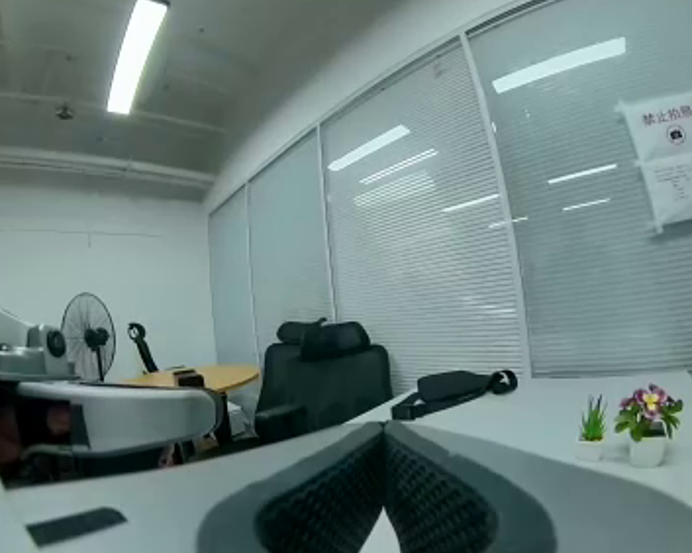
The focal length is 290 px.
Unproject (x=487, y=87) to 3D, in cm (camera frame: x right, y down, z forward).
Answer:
(59.4, -83.6, 107.1)

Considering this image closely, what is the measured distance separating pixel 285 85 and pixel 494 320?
2.370 m

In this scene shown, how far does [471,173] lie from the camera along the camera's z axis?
1.145m

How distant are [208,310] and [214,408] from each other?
3.486 metres

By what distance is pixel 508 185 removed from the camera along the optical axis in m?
1.034

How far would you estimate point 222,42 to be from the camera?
2198mm

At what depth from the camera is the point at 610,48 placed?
680mm

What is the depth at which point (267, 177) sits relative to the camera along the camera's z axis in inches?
92.65

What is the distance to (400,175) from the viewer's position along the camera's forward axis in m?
1.412

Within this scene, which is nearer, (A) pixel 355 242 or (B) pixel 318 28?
(A) pixel 355 242

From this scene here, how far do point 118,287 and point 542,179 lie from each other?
3612 mm

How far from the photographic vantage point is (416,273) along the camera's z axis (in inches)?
53.14

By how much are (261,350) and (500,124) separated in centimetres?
228.5

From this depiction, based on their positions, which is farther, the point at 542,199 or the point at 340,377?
the point at 340,377

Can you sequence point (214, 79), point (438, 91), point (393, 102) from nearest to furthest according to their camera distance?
point (438, 91), point (393, 102), point (214, 79)

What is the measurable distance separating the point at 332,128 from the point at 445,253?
1151 millimetres

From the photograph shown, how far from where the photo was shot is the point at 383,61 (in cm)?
147.7

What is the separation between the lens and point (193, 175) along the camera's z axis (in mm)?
3023

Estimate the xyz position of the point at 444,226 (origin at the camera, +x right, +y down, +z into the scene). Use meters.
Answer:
(0.429, -0.223, 1.246)

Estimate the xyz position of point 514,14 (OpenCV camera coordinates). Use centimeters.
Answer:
(71.3, -118.9, 93.4)

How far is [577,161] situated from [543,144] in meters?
0.148

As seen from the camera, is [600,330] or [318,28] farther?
[318,28]

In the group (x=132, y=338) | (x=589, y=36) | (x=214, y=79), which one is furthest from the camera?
(x=214, y=79)
